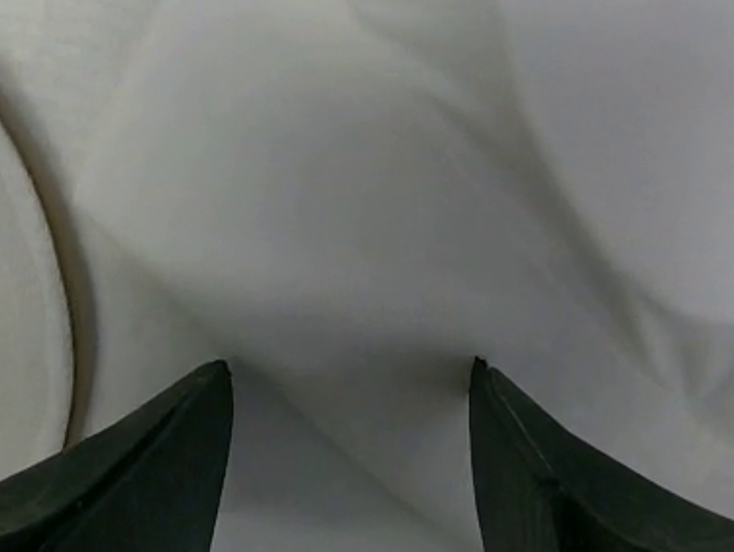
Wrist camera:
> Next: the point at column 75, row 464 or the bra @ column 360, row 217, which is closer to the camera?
the point at column 75, row 464
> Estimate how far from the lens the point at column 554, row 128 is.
15.4 cm
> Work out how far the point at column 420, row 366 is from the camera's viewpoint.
16.2 cm
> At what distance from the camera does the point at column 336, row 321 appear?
15.5 cm
